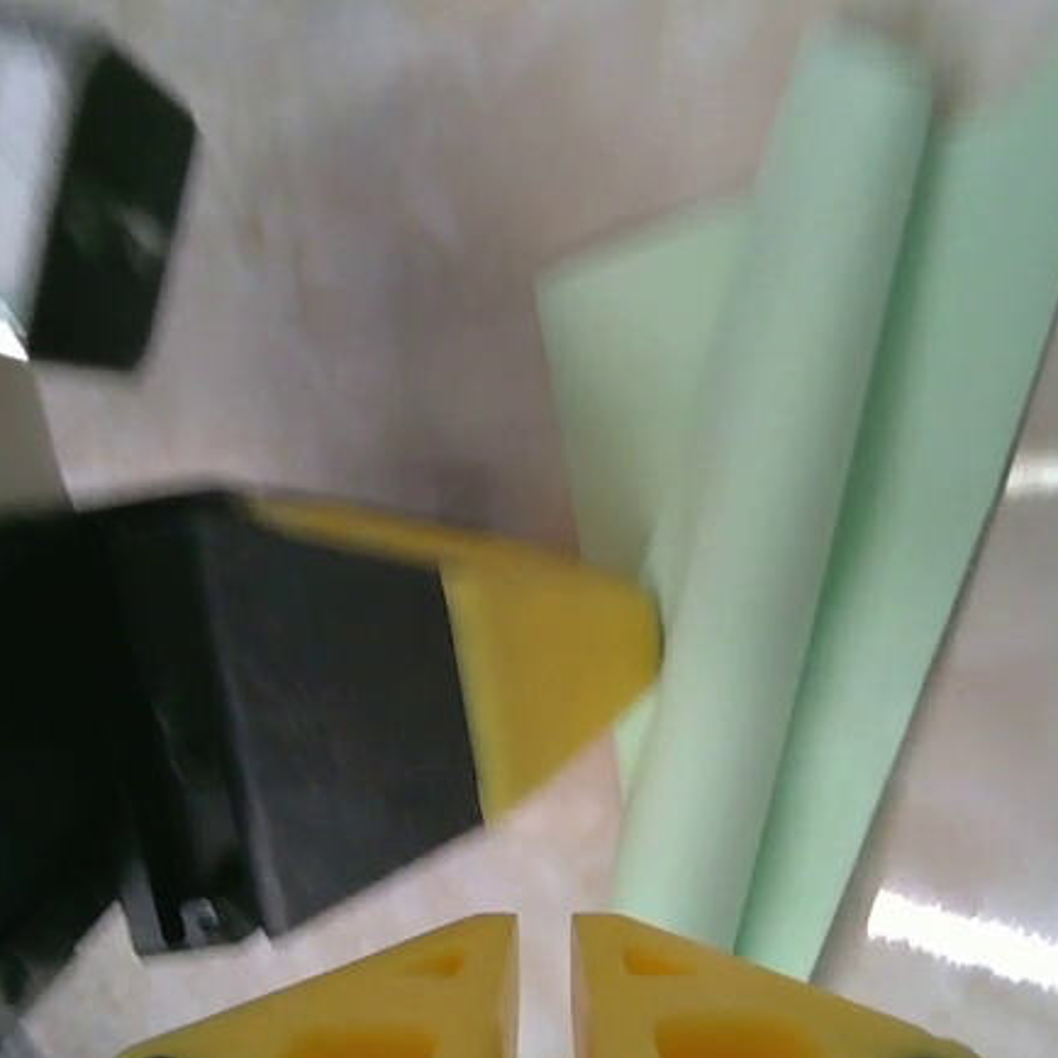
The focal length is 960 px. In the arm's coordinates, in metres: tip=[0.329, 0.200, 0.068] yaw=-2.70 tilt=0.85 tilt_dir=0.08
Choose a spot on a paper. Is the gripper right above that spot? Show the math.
Paper: at (837, 488)
Going straight down, the gripper lands at: (844, 799)
Offset right in the picture ≈ -0.002 m
Offset up in the picture ≈ 0.042 m
Picture right, in the arm's axes = (cos(yaw), sin(yaw)) = (cos(-2.70), sin(-2.70)) = (-0.904, -0.427)
Picture up, in the arm's axes = (-sin(yaw), cos(yaw)) = (0.427, -0.904)
Move = offset right × picture right + offset up × picture up = -0.002 × (-0.904, -0.427) + 0.042 × (0.427, -0.904) = (0.020, -0.037) m
New position = tip + move = (0.329, 0.200) + (0.020, -0.037) = (0.349, 0.163) m
Distance to move = √(0.020² + (-0.037)²) = 0.042 m
Lined up (within 0.02 m)? 0.042 ≥ 0.02, so no
